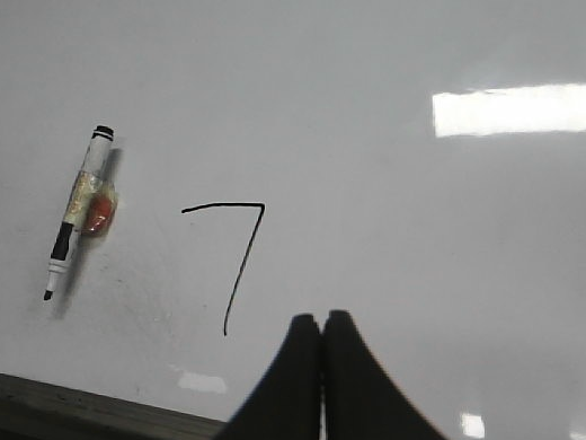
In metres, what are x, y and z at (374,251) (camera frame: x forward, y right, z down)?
(0.350, 0.052, 0.020)

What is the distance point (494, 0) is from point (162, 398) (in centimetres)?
34.8

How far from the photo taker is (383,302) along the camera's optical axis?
338 mm

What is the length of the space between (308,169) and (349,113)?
1.95 inches

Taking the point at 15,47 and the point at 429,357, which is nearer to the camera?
the point at 429,357

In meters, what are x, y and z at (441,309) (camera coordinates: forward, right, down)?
(0.323, 0.087, 0.053)

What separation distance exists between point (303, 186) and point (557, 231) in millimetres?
164

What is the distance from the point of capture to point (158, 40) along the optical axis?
0.484 m

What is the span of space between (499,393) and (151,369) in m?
0.229

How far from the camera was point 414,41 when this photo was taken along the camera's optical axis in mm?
382

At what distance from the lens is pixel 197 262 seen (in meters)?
0.401

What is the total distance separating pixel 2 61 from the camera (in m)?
0.563

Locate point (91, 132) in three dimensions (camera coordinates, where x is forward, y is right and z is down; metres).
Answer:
(0.485, -0.173, -0.075)

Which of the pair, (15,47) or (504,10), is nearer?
(504,10)

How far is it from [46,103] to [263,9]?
0.223m

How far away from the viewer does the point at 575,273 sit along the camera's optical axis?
299 mm

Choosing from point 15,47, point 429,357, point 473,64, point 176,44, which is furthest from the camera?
point 15,47

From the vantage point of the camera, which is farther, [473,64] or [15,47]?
[15,47]

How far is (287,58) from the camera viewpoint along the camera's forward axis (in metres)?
0.422

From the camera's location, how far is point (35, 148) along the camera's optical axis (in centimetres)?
50.8

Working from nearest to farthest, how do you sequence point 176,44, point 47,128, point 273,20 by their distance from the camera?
point 273,20
point 176,44
point 47,128

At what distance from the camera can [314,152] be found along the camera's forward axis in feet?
1.274

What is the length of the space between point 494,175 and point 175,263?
230 mm
